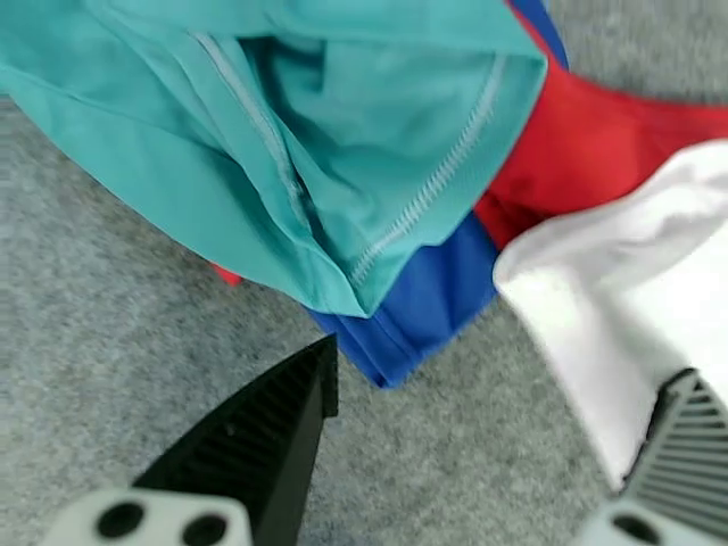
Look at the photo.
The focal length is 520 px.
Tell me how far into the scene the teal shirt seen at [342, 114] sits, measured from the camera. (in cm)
17.9 centimetres

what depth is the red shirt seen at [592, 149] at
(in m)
0.181 metres

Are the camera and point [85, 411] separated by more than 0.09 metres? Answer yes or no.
yes

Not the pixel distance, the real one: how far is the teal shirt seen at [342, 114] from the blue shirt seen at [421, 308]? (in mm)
82 millimetres

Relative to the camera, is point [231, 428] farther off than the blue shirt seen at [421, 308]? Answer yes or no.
no

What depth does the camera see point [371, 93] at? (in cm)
17.4 centimetres

